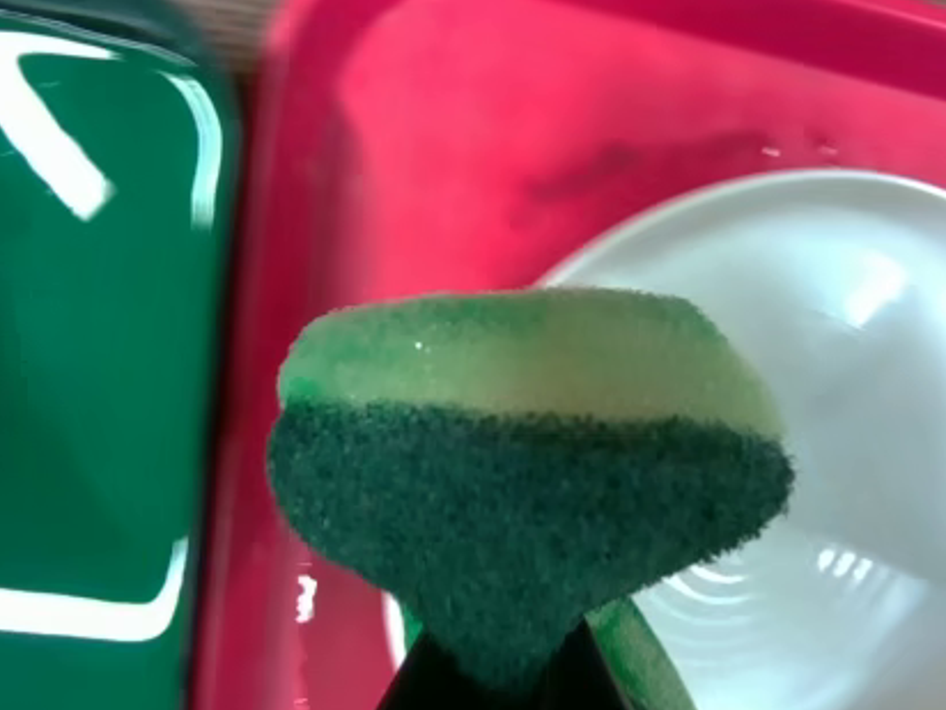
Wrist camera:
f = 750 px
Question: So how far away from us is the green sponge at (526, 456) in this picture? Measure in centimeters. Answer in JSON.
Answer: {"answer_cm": 6.9}

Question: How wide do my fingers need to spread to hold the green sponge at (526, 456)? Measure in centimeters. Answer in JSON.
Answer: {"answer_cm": 4.4}

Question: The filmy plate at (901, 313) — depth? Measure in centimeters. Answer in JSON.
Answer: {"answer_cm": 19.3}

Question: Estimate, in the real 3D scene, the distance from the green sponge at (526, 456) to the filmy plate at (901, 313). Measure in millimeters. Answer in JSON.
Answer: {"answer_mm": 161}

